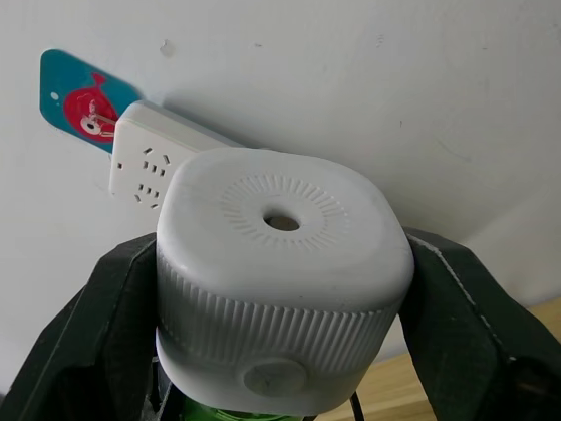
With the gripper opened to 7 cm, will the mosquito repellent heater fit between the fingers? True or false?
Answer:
True
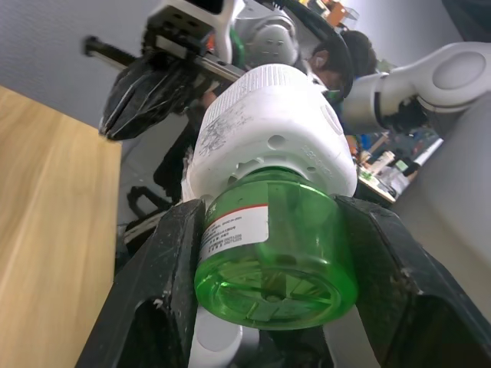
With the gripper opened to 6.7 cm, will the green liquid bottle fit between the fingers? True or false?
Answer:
True
